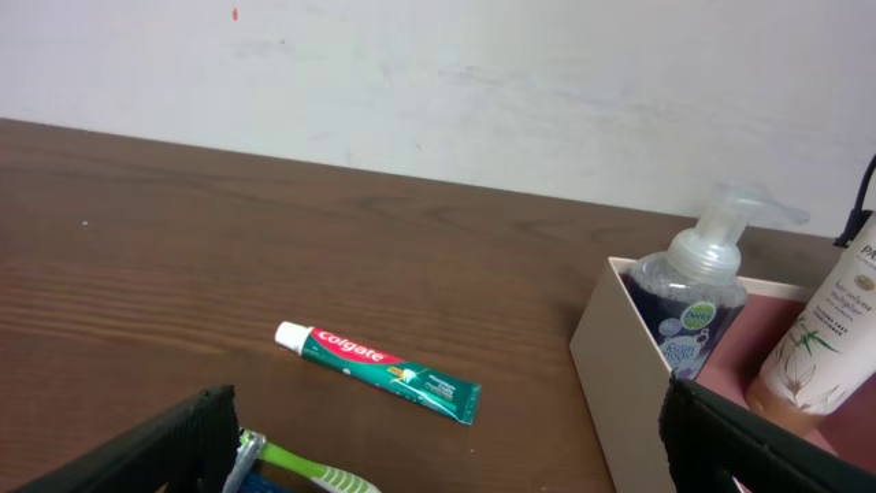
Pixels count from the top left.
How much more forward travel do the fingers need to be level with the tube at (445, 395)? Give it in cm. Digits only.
15.2
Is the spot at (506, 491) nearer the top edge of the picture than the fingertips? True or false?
False.
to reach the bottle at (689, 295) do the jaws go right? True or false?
True.
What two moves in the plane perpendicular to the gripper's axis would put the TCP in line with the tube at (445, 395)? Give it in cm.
right by 0.3, down by 14.7
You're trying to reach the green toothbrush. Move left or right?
left
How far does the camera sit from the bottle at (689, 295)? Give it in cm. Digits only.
28.4
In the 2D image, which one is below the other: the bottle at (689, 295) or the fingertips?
The fingertips.
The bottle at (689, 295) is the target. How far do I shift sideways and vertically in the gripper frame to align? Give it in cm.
right by 15.9, down by 8.0
